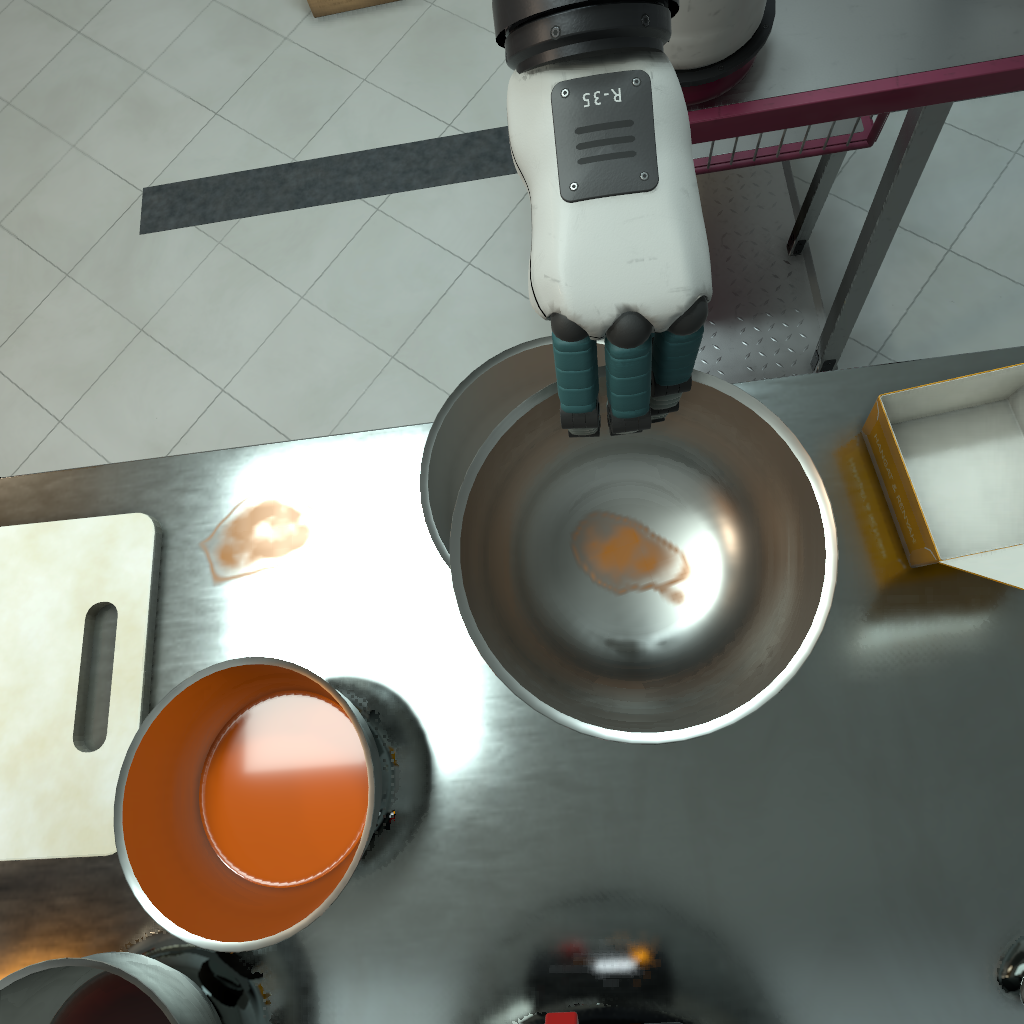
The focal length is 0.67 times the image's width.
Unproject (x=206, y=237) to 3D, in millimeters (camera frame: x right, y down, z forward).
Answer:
(-795, -715, 1812)

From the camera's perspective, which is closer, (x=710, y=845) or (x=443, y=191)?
(x=710, y=845)

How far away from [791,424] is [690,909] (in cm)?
33.8

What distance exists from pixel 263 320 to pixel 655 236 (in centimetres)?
166.6

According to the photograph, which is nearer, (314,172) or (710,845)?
(710,845)

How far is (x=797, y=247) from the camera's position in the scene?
1.390m

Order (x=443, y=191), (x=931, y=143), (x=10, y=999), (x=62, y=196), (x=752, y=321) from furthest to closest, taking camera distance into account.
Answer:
(x=62, y=196) > (x=443, y=191) > (x=752, y=321) > (x=931, y=143) > (x=10, y=999)

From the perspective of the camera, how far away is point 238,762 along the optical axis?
0.482 metres

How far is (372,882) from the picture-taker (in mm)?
468

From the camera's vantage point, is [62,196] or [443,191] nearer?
[443,191]

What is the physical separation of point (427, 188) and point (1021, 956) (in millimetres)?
1808

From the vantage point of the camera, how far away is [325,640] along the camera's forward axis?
517 mm

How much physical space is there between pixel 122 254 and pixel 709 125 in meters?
1.693

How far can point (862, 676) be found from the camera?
46.4 centimetres

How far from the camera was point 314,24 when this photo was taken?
1.964m

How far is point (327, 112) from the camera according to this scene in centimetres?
187.3

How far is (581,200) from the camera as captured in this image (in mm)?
242

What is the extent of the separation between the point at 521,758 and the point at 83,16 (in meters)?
2.653

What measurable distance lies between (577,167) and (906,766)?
418 mm

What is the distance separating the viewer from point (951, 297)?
59.52 inches

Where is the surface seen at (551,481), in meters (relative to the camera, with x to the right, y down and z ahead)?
(0.022, -0.017, 0.387)

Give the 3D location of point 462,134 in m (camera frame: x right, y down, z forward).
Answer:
(-0.128, -0.973, 1.794)

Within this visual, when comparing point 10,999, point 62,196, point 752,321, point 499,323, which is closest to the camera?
point 10,999
